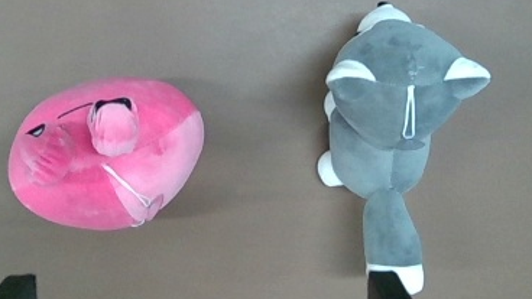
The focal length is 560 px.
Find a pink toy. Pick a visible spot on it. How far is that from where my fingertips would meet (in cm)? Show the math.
Where the fingertips would meet: at (204, 282), depth ≈ 16.4 cm
Pink toy: at (103, 152), depth ≈ 45.0 cm
Ahead = object depth − fingertip depth = 45.0 − 16.4 = 28.6 cm
Right of the fingertips ≈ -10.0 cm
Down from the fingertips ≈ -0.1 cm
Total distance = √(ahead² + right² + down²) = √(28.6² + (-10.0)² + (-0.1)²) = 30.3 cm
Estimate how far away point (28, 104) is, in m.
0.624
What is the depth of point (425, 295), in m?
0.631
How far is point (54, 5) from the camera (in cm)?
62.0
